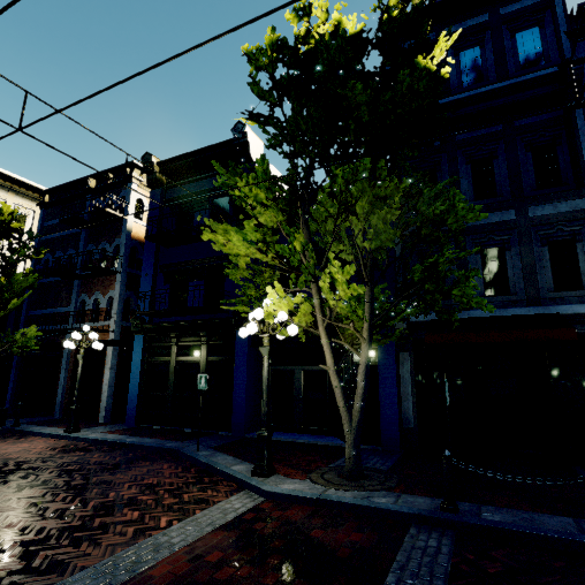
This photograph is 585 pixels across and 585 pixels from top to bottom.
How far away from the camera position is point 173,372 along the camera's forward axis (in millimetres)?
14176

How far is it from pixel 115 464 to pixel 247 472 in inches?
141

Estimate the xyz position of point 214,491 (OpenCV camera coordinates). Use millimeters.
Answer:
(-1482, 3778, 7116)

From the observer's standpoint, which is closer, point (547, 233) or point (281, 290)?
point (281, 290)

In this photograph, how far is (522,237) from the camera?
9.79 metres

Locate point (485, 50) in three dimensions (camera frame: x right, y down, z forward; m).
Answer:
(6.09, -7.66, 11.39)

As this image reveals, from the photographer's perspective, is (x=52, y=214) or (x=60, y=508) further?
(x=52, y=214)

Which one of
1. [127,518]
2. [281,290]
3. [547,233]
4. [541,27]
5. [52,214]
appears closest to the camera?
[127,518]

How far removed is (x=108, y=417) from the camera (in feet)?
51.7

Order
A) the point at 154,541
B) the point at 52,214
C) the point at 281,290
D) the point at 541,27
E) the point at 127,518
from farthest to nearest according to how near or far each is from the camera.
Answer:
1. the point at 52,214
2. the point at 541,27
3. the point at 281,290
4. the point at 127,518
5. the point at 154,541

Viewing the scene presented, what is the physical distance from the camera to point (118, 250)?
700 inches

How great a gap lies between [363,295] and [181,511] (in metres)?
6.05

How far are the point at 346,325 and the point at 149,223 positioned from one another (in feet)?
34.7

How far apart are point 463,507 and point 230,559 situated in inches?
146

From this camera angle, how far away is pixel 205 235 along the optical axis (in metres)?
8.43

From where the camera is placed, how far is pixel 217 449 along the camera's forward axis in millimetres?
10268

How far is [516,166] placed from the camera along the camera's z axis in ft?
34.4

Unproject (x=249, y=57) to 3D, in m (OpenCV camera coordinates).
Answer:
(-0.78, -4.26, 6.61)

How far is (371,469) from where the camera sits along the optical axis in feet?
26.6

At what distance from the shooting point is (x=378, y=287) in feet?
30.8

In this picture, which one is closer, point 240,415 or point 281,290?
point 281,290

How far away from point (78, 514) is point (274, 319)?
4.90 m

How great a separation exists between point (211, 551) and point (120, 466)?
5242 millimetres
